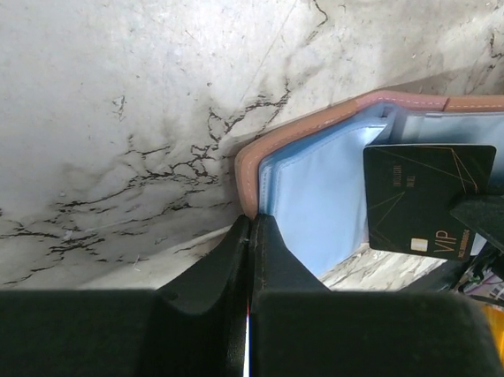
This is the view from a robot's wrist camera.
the black credit card @ (421, 177) side relative to gripper (left/right) = right
